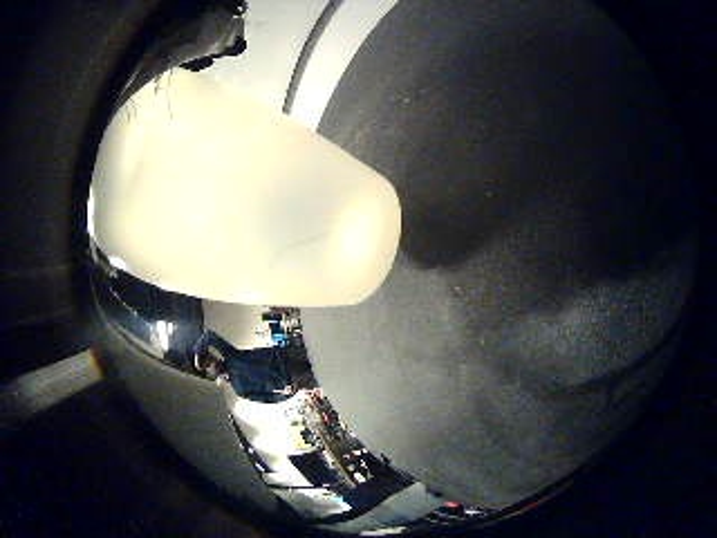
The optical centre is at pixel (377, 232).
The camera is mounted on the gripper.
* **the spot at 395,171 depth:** 0.140 m.
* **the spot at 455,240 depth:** 0.089 m.
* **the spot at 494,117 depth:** 0.072 m.
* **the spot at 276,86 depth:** 0.405 m.
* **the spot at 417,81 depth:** 0.125 m.
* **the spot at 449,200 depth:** 0.094 m.
